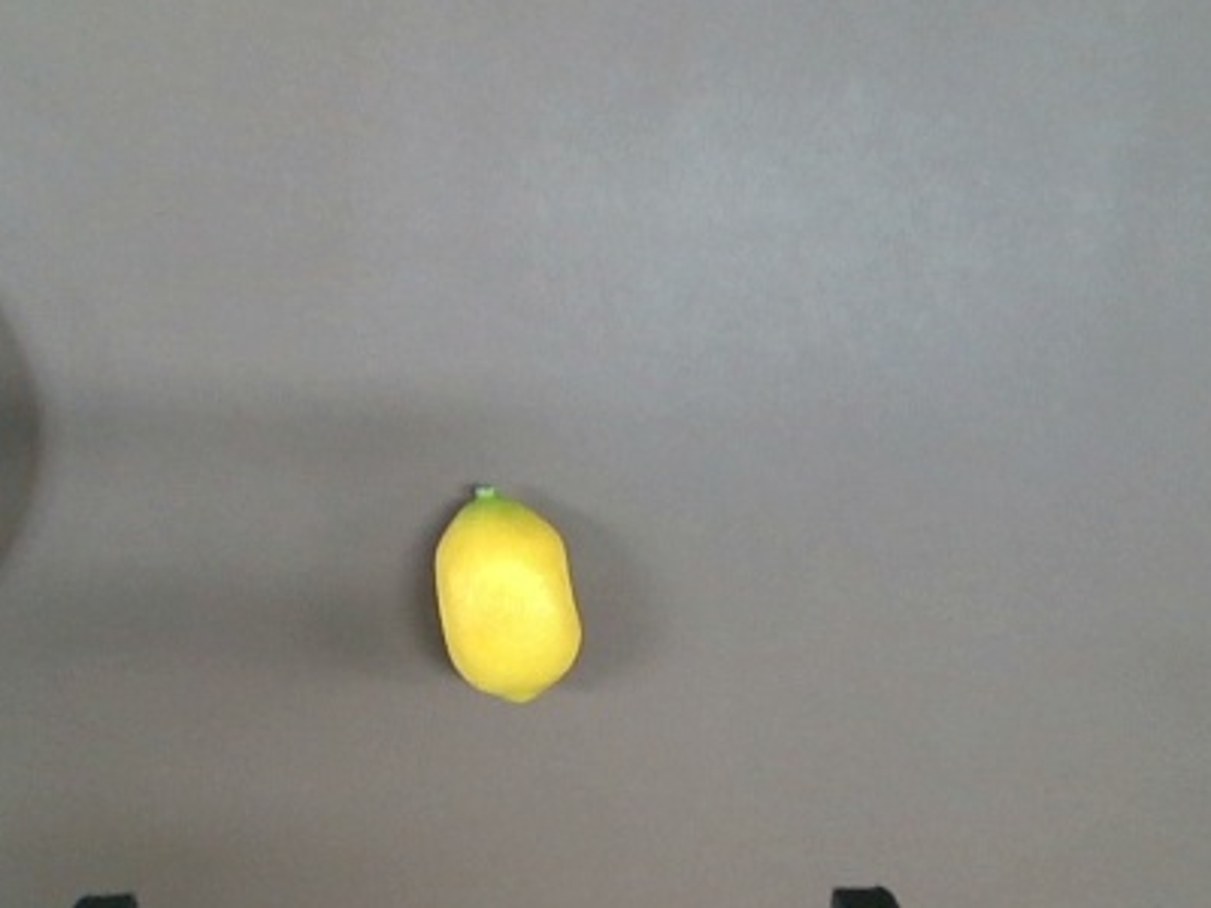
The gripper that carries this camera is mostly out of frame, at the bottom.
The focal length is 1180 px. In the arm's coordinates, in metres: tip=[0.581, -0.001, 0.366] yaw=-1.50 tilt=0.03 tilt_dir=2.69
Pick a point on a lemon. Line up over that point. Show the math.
Lemon: at (510, 618)
Going straight down, the gripper lands at: (545, 498)
Offset right in the picture ≈ -0.014 m
Offset up in the picture ≈ -0.039 m
Picture right, in the arm's axes = (cos(yaw), sin(yaw)) = (cos(-1.50), sin(-1.50)) = (0.071, -0.997)
Picture up, in the arm's axes = (-sin(yaw), cos(yaw)) = (0.997, 0.071)
Move = offset right * picture right + offset up * picture up = -0.014 * (0.071, -0.997) + (-0.039) * (0.997, 0.071) = (-0.040, 0.011) m
Target = tip + move = (0.581, -0.001) + (-0.040, 0.011) = (0.541, 0.010) m
Length of the move = sqrt((-0.040)^2 + 0.011^2) = 0.041 m
Lined up to begin with (within 0.02 m)? 0.041 >= 0.02, so no
